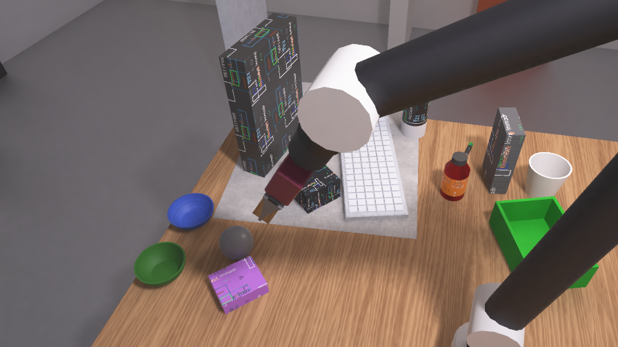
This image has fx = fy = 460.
distance from camera to the keyboard near (373,179): 40.1 in.
the bottle near (455,177) or point (515,314) nearer camera: Point (515,314).
farther from viewpoint the box near (264,91) vs point (98,173): Point (98,173).
farther target (point (427,259), point (565,133)): Point (565,133).
distance from camera to point (550,40): 12.9 in.
measured depth of point (532,329): 30.0 in.
